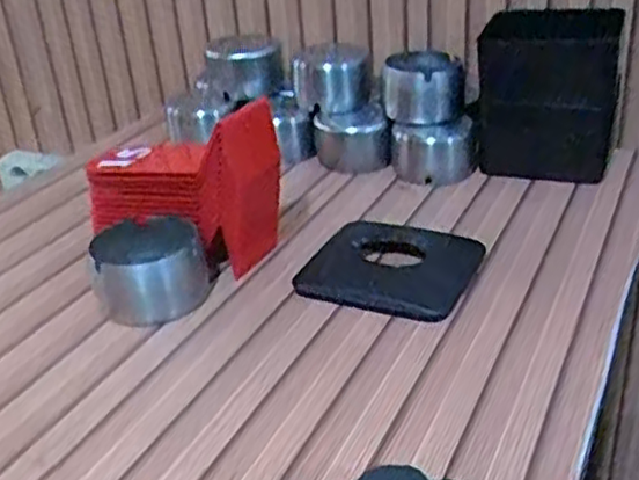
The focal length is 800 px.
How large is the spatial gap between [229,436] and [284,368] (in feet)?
0.231

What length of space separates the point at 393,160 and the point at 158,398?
1.236ft

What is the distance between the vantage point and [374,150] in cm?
79.9

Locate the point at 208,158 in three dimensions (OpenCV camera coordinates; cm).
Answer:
(-8.1, -6.0, 59.8)

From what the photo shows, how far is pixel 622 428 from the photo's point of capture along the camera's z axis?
1062 millimetres

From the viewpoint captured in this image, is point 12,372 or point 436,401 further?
point 12,372

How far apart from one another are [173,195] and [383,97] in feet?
0.889

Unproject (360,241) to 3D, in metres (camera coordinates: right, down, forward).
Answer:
(0.034, 0.001, 0.655)

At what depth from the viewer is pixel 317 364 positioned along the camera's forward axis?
542 mm

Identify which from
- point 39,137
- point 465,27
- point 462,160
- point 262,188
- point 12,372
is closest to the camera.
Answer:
point 12,372

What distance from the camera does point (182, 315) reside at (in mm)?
613

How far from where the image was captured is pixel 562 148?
84.2cm

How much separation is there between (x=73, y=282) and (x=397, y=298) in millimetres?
262

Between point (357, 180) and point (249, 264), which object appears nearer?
point (249, 264)

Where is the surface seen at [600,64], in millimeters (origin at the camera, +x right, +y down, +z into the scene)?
(269, -168, 749)

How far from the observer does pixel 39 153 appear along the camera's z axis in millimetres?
1215

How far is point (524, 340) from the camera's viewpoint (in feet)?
1.787

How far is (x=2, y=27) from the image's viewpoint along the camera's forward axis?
3.758ft

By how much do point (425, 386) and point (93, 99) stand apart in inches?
30.80

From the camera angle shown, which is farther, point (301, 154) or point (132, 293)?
point (301, 154)

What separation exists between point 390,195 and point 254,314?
0.780ft

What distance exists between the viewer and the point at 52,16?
1106mm

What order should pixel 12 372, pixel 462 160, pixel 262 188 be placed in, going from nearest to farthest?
1. pixel 12 372
2. pixel 262 188
3. pixel 462 160
